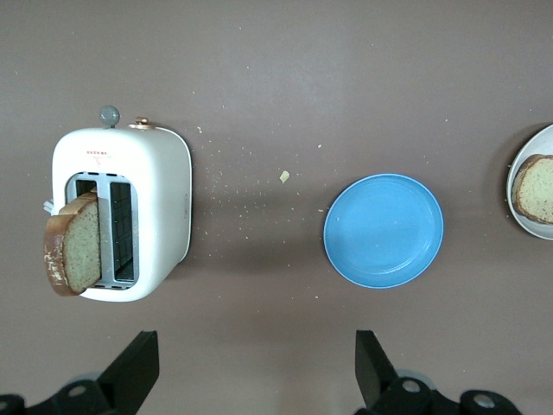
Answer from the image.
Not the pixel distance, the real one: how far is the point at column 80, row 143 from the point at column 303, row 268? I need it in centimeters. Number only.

38.7

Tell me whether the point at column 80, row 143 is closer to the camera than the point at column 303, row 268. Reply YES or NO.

YES.

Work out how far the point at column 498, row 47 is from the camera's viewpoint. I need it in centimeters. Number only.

50.5

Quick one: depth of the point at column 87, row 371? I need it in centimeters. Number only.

64.7

